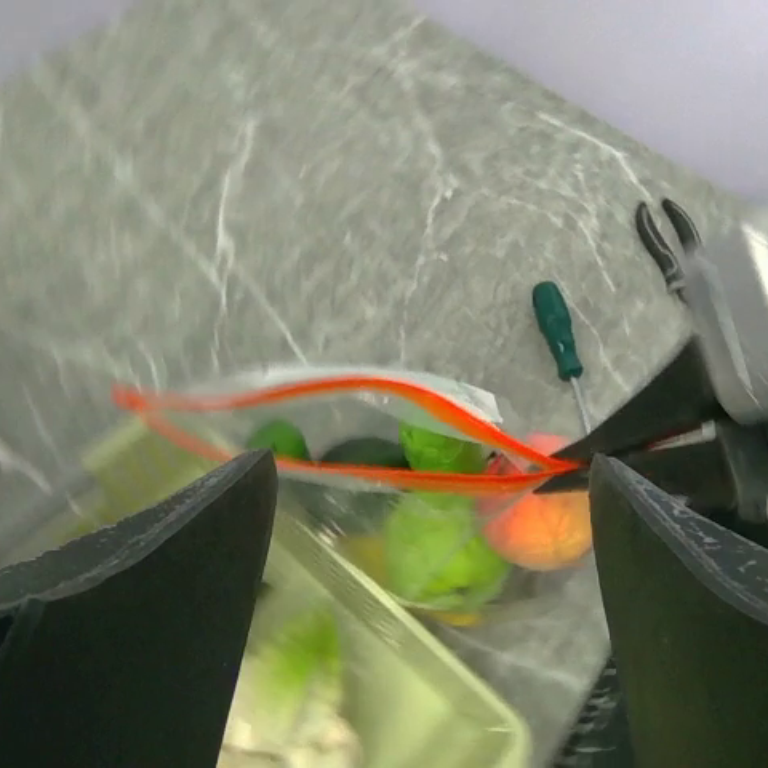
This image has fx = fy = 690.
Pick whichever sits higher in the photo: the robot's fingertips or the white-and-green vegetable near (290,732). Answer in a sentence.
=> The robot's fingertips are higher in the photo.
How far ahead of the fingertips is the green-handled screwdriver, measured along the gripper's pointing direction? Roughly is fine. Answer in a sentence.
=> For the fingertips to be even with the green-handled screwdriver, the arm must advance 13 inches.
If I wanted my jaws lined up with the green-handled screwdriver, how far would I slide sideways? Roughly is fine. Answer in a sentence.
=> Measured left/right from the fingertips, the green-handled screwdriver sits 3 inches to the right.
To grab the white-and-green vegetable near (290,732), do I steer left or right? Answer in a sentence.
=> With respect to the fingers, the white-and-green vegetable near (290,732) is located on the left.
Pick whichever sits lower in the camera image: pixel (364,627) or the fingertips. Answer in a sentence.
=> In the camera image, pixel (364,627) appears lower than the fingertips.
